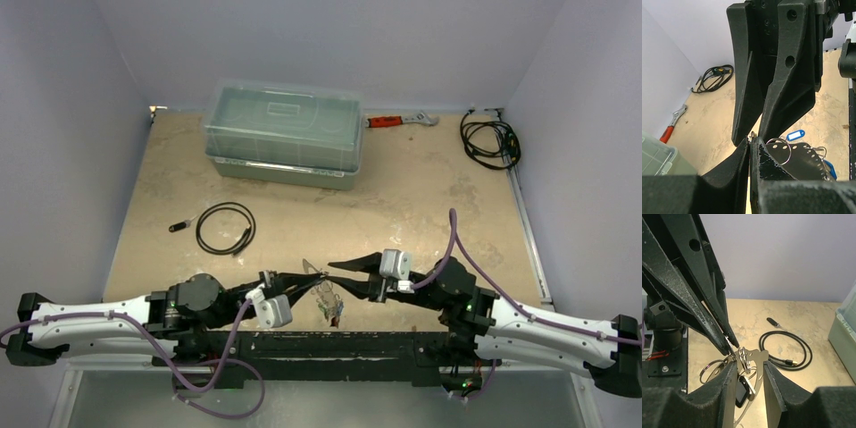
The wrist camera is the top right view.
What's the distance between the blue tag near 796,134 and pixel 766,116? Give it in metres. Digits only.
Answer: 0.351
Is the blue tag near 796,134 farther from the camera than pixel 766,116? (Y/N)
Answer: Y
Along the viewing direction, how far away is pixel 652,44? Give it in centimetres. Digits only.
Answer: 85.4
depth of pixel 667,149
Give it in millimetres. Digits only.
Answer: 484
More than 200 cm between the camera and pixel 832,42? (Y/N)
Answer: N
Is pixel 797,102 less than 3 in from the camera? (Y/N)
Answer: N
